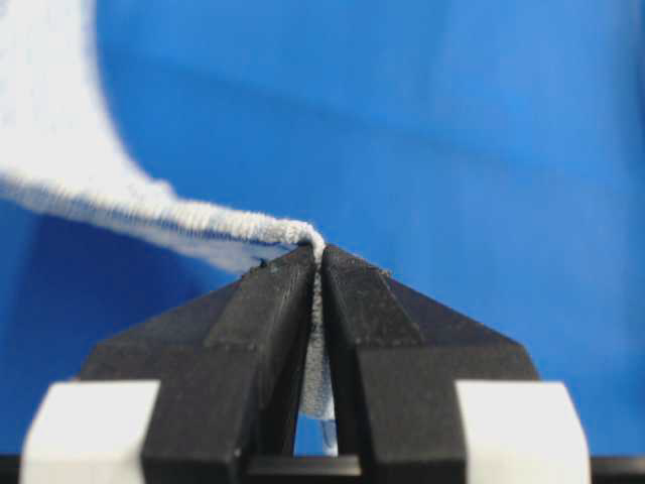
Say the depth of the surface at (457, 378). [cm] 8.3
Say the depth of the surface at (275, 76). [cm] 37.5
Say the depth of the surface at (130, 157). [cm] 32.8
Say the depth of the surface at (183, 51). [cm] 36.1
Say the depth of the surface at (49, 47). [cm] 33.4
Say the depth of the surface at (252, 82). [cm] 36.8
